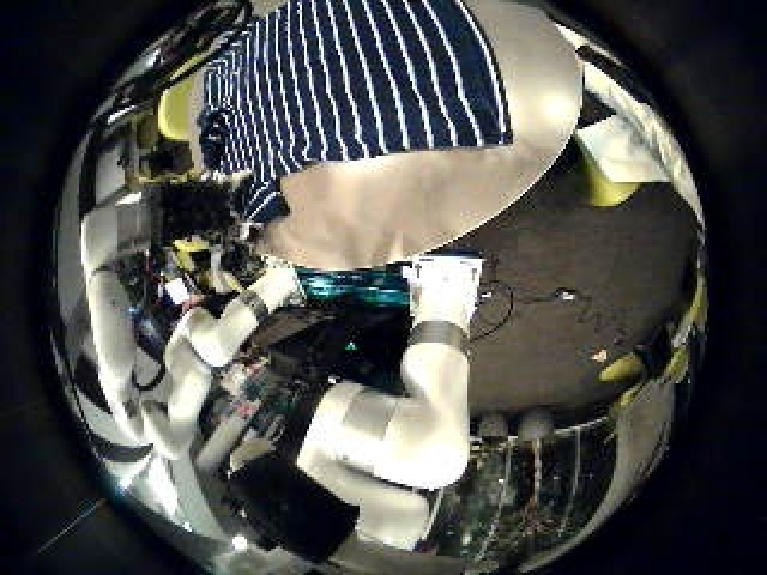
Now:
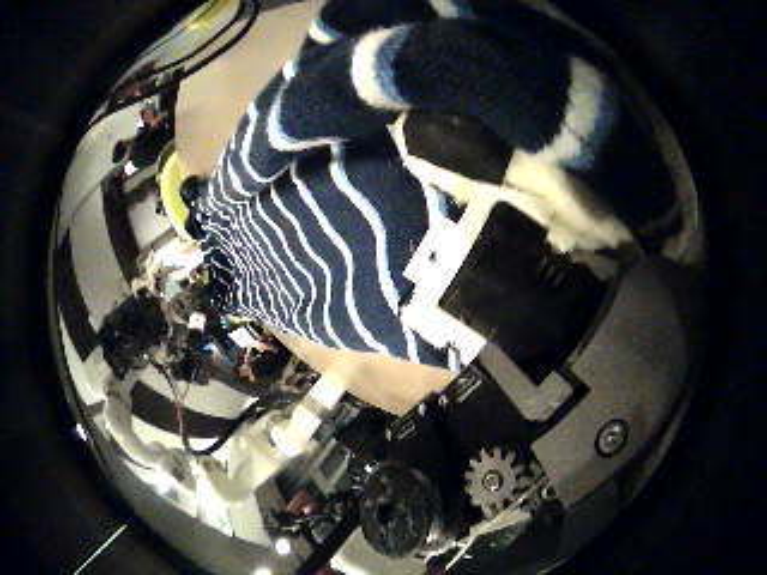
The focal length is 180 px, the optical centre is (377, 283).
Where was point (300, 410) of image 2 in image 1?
[234, 303]
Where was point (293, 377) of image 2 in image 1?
hidden
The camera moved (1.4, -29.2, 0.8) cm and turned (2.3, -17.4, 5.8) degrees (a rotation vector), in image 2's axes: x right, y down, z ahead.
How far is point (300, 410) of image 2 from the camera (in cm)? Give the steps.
Same point in image 1: (234, 303)
Lens distortion: too large to triangulate
Depth by eye ≈ 45.0 cm
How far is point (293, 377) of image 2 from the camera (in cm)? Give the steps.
Same point in image 1: hidden, so can't triangulate
Depth by eye ≈ 145.4 cm
